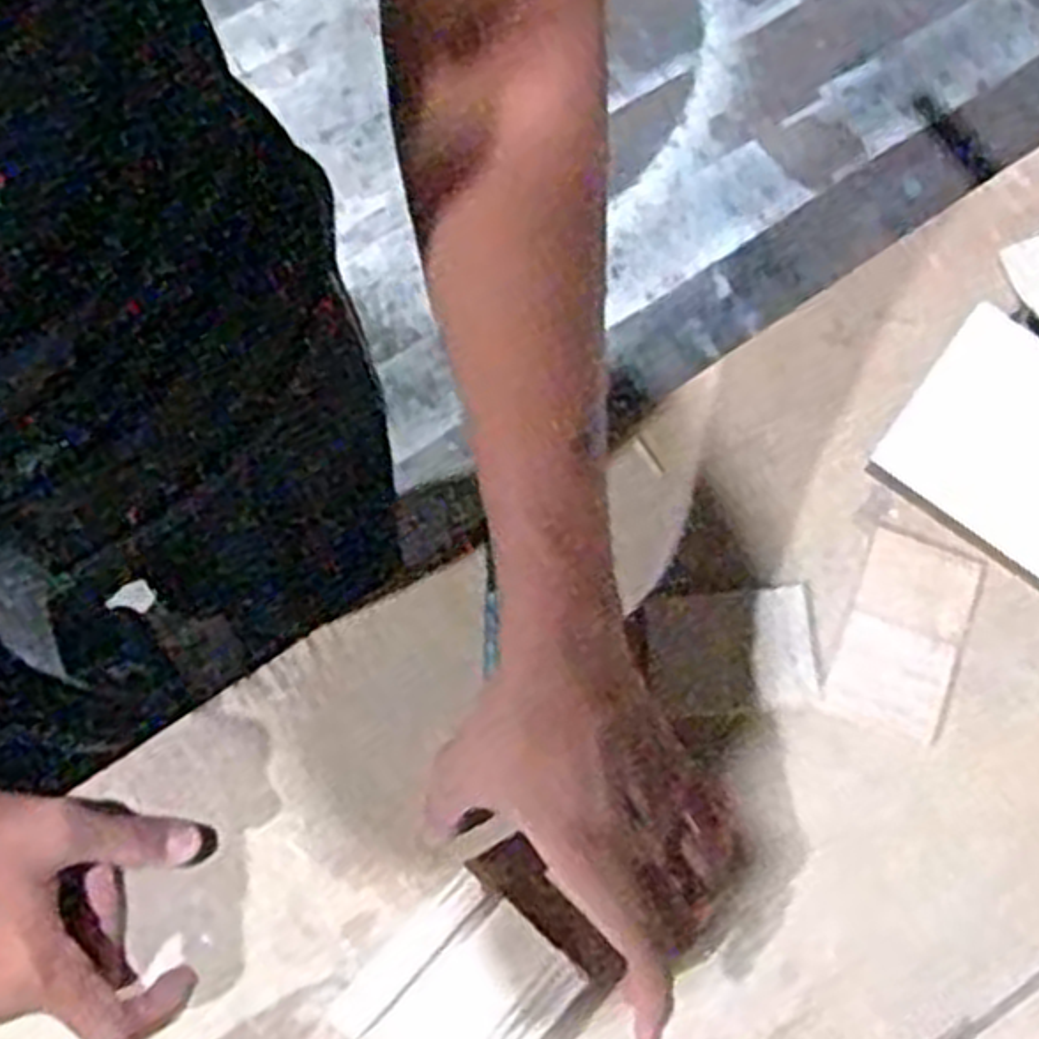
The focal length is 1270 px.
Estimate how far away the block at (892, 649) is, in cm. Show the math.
Edges: (933, 544), (872, 728)
Actual size ≈ 9.5 cm
Size in pixels = √((933 - 872)² + (728 - 544)²) = 194 px
Distance = focal length · actual size / size in pixels = 1270 · 9.5 / 194 = 62.2 cm
